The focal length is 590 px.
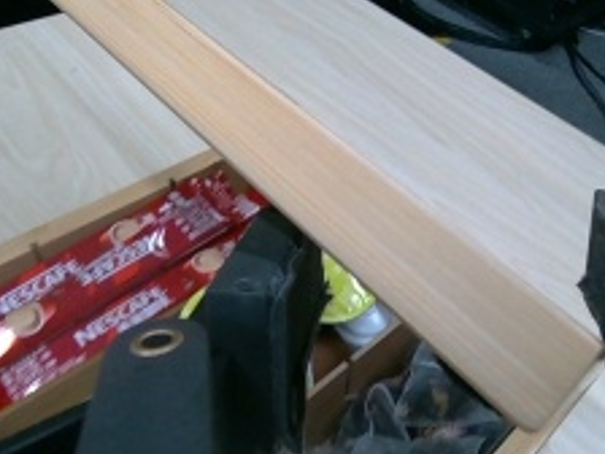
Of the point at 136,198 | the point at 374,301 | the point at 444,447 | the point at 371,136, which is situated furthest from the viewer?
the point at 371,136

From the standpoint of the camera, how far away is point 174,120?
0.475 m

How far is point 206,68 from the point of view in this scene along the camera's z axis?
0.095 meters

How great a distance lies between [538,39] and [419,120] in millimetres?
1506

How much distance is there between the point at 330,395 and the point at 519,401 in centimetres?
19.8

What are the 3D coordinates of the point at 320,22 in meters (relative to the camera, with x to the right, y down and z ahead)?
(0.019, -0.205, 0.586)

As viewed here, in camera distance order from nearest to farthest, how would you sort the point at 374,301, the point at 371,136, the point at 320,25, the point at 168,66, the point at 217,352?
the point at 217,352
the point at 168,66
the point at 374,301
the point at 371,136
the point at 320,25

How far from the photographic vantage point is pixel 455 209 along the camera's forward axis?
0.418 m

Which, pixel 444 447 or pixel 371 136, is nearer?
pixel 444 447

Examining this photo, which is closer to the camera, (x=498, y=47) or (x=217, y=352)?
(x=217, y=352)

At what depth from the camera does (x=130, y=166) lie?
43.9 centimetres

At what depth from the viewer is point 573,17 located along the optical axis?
1719 millimetres

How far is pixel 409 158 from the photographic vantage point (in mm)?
454

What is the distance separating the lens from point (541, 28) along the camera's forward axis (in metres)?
1.692

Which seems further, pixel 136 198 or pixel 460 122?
pixel 460 122

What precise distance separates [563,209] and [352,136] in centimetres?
17.4

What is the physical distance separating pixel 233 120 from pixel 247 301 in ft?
0.099

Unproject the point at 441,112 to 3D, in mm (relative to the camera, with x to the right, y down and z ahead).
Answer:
(121, -100, 495)

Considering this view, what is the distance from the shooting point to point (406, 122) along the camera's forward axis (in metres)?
0.483

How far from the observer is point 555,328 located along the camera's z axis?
65 millimetres

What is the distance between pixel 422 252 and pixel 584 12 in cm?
202.6

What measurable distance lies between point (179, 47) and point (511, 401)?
7.4 cm

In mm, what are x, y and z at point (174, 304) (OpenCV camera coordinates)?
(-55, 34, 275)
